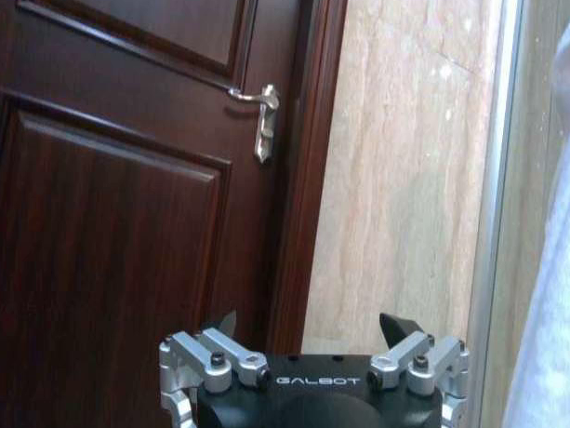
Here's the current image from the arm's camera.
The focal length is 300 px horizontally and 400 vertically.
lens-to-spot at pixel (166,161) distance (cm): 71
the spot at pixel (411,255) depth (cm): 76
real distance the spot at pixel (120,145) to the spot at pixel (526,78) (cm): 114
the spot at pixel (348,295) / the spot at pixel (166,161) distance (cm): 48
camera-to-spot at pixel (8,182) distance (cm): 62
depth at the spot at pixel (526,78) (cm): 89
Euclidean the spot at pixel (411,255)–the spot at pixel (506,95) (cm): 47
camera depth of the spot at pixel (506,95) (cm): 85
